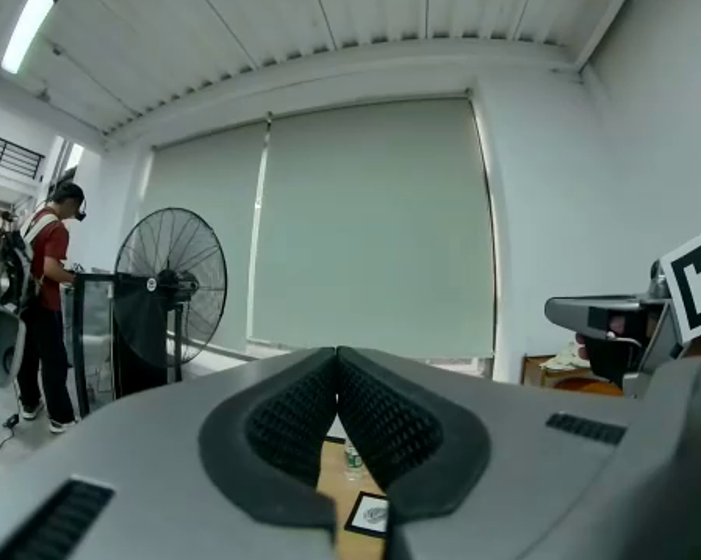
Is the spot at (395, 249) nearer to the point the photo was taken from than the spot at (515, 263)? Answer yes or no.
Answer:
no
what is distance of the spot at (157, 175) to the camera
In feet, please. Number only.
Answer:
7.8
What's the range from the camera to the spot at (457, 132), in feet? Number only.
Answer:
5.5
So is the spot at (251, 32) further from the camera than 3 ft, would you say? Answer yes or no.
Answer:
yes
